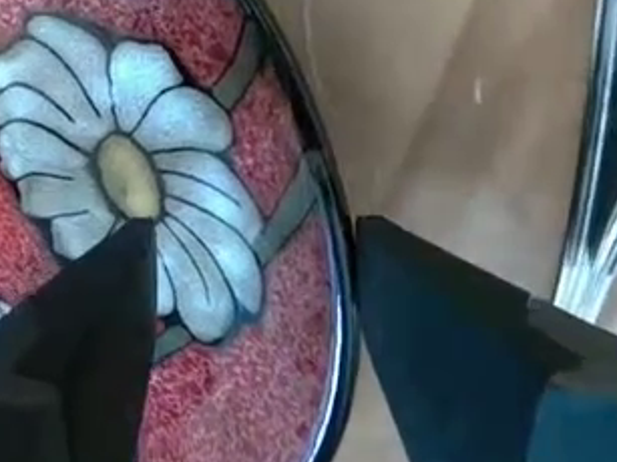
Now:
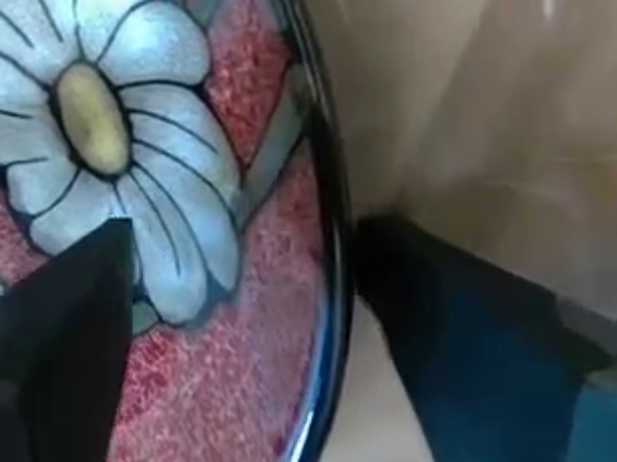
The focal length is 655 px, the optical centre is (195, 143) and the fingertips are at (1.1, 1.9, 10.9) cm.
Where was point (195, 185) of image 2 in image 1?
[222, 231]
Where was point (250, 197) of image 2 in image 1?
[271, 242]
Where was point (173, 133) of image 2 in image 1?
[201, 189]
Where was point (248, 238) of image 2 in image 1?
[270, 272]
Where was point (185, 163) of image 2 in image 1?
[213, 213]
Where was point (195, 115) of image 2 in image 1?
[220, 176]
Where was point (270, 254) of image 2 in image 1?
[290, 284]
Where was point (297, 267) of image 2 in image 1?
[315, 295]
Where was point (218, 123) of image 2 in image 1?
[240, 183]
